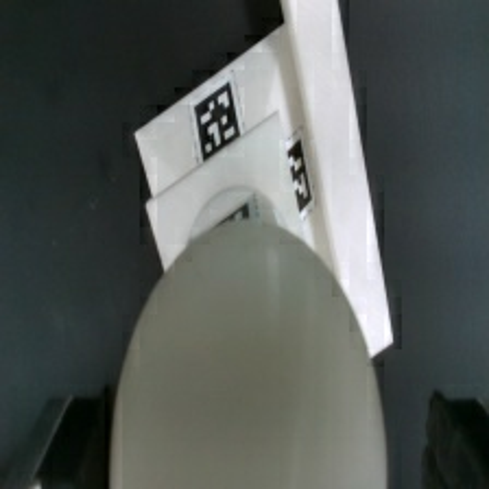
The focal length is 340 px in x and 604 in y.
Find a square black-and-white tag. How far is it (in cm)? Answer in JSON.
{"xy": [217, 116], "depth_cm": 17.5}
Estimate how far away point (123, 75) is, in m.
0.190
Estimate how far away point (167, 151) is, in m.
0.180
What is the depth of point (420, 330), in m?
0.216
